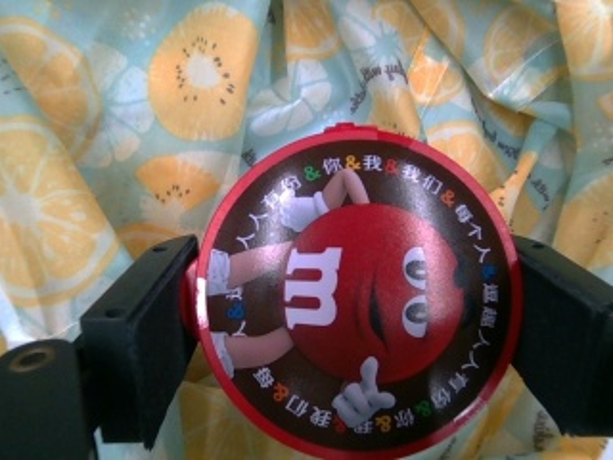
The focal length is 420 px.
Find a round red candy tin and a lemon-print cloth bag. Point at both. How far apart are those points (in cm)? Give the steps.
Round red candy tin: pixel (361, 298), depth: about 7.9 cm
Lemon-print cloth bag: pixel (123, 100), depth: about 14.9 cm
Gap in the image plane: about 9.7 cm
Depth gap = 14.9 - 7.9 = 7.0 cm
Distance = sqrt(gap in the image plane^2 + depth gap^2) = sqrt(9.7^2 + 7.0^2) = 12.0 cm
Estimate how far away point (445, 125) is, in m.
0.17
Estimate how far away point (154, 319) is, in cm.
7.1
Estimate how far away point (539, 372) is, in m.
0.08
